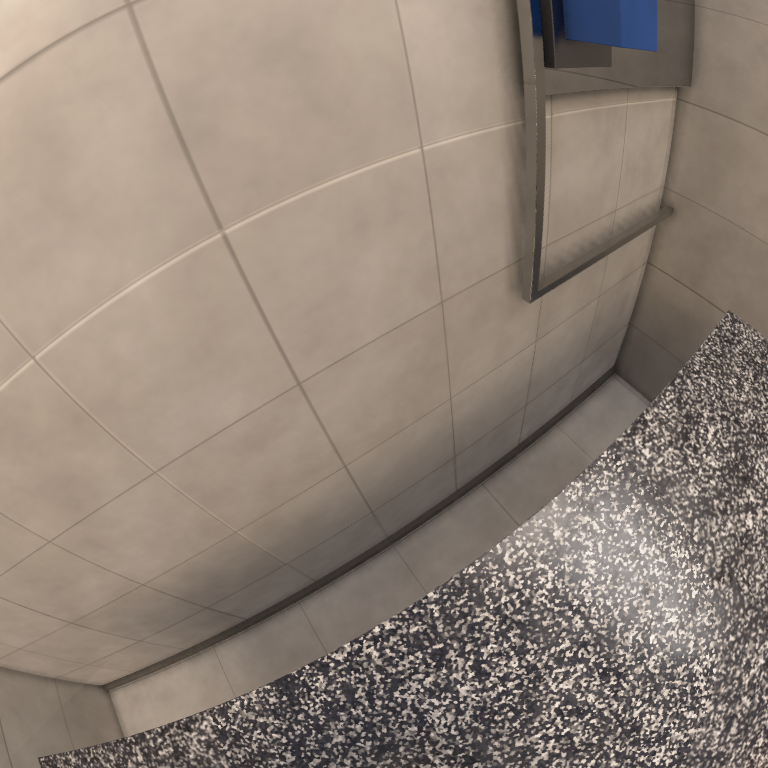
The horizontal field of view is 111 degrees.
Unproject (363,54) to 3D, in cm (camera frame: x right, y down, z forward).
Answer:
(-2.5, -40.0, 36.5)

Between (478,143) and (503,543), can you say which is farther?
(478,143)

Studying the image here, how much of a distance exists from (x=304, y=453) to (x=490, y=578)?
17.85 inches

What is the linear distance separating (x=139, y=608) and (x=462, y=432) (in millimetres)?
1043

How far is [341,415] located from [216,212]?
0.460m

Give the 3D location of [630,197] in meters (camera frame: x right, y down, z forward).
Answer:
(0.672, -0.508, 0.854)

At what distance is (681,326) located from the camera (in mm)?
1142

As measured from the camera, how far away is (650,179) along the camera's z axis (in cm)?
85.6

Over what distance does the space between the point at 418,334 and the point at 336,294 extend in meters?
0.213

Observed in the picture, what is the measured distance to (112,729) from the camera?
2.853ft

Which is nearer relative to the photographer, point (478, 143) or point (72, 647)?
point (478, 143)

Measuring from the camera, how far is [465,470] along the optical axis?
1.302 meters

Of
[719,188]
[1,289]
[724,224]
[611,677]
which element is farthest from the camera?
[724,224]

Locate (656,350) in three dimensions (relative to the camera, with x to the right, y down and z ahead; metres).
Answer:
(1.076, -0.132, 1.309)

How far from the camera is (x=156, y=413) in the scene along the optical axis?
53.0cm

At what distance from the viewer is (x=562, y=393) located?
1385 millimetres

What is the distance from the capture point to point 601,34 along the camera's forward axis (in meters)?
0.342

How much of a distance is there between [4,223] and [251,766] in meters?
0.715

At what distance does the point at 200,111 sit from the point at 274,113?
0.086 metres

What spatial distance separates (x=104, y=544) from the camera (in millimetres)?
616

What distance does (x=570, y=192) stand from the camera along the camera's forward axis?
0.718 m

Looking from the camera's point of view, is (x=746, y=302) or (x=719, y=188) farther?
(x=746, y=302)

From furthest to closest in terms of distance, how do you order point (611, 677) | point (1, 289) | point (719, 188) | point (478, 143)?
point (719, 188), point (478, 143), point (611, 677), point (1, 289)
